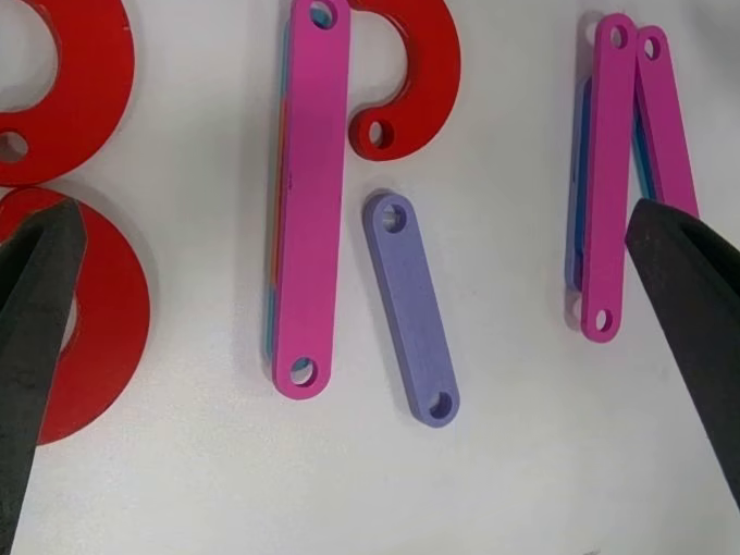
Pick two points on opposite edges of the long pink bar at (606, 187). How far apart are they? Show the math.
Physical size: about 12.9 cm
Edges: (597, 341), (617, 15)
Size in pixels = sqrt((617 - 597)^2 + (341 - 15)^2) = 327 px
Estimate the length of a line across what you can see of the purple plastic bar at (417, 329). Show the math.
Physical size: about 8.8 cm
Edges: (383, 193), (442, 426)
Size in pixels = sqrt((442 - 383)^2 + (426 - 193)^2) = 240 px
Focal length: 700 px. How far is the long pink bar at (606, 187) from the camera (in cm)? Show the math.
Depth = focal length * physical size / size in pixels = 700 * 12.9 / 327 = 27.6 cm
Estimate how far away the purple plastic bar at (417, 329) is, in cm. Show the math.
Depth = focal length * physical size / size in pixels = 700 * 8.8 / 240 = 25.7 cm
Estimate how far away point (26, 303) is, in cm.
9.3
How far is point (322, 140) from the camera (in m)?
0.223
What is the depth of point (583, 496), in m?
0.299
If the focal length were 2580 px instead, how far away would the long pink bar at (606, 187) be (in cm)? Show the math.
Depth = focal length * physical size / size in pixels = 2580 * 12.9 / 327 = 101.8 cm
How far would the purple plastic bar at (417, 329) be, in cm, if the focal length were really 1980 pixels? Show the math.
Depth = focal length * physical size / size in pixels = 1980 * 8.8 / 240 = 72.6 cm
